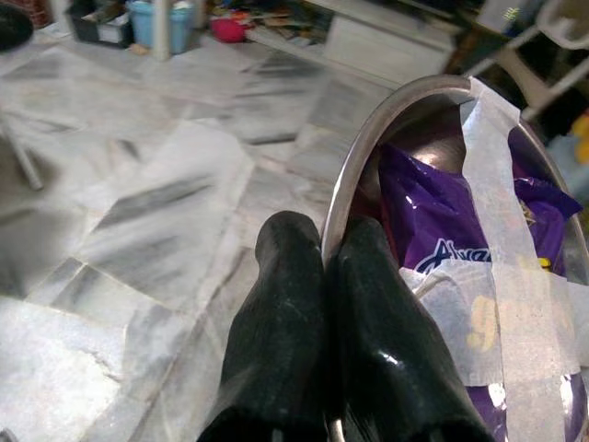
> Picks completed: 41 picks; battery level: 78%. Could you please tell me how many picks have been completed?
41 picks have been completed.
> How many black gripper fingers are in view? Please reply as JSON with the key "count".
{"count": 2}
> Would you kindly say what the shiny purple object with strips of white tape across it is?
It is a plastic packet.
> Estimate the distance that separates pixel (423, 94) and the purple packet @ (442, 231). Answer in cm. Number only.
4.7
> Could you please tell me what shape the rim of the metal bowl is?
The rim of the metal bowl is rounded.
